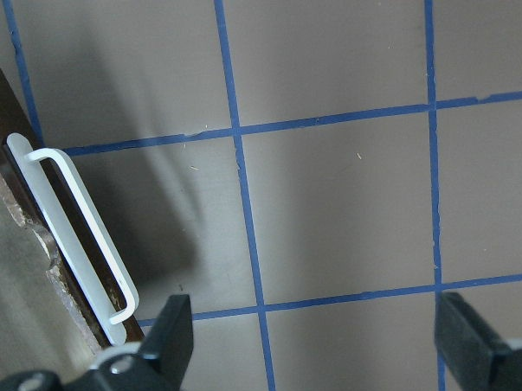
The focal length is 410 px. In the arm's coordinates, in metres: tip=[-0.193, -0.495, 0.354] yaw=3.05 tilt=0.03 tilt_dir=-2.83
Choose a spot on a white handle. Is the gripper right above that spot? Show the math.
White handle: at (28, 157)
Going straight down, the gripper lands at: (290, 183)
Offset right in the image ≈ -0.223 m
Offset up in the image ≈ 0.049 m
Image right, in the arm's axes = (cos(yaw), sin(yaw)) = (cos(3.05), sin(3.05)) = (-0.996, 0.091)
Image up, in the arm's axes = (-sin(yaw), cos(yaw)) = (-0.091, -0.996)
Move = offset right · image right + offset up · image up = -0.223 · (-0.996, 0.091) + 0.049 · (-0.091, -0.996) = (0.218, -0.069) m
Goal = tip + move = (-0.193, -0.495) + (0.218, -0.069) = (0.025, -0.564) m
Distance to move = √(0.218² + (-0.069)²) = 0.229 m
Lined up (within 0.02 m)? 0.229 ≥ 0.02, so no
